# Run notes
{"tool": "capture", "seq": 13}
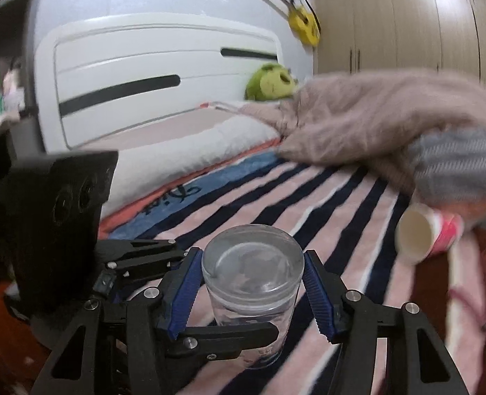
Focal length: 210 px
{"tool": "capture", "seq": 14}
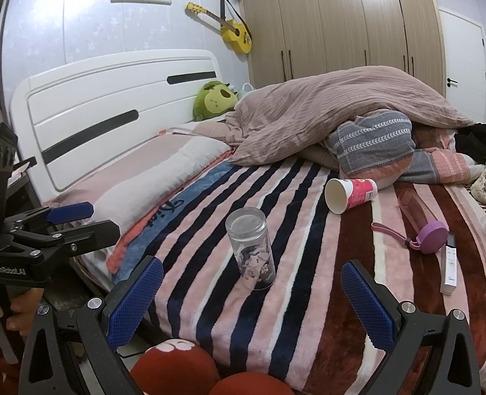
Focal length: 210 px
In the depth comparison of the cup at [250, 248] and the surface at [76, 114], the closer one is the cup at [250, 248].
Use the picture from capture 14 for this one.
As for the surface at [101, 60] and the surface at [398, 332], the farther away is the surface at [101, 60].
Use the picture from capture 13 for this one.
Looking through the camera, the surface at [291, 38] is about 141 centimetres away.
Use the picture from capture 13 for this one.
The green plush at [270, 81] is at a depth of 104 centimetres.
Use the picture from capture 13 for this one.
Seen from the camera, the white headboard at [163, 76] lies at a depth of 73 centimetres.
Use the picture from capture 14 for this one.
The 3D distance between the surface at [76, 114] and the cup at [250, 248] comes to 87 centimetres.
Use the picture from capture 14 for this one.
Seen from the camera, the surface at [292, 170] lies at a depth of 72 centimetres.
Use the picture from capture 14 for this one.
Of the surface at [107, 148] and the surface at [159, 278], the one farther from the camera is the surface at [107, 148].
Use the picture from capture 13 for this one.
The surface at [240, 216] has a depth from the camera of 37 centimetres.
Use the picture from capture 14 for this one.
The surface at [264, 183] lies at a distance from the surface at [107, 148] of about 70 centimetres.
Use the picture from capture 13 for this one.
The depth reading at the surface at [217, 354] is 8 centimetres.
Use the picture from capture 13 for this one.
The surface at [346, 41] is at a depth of 142 centimetres.
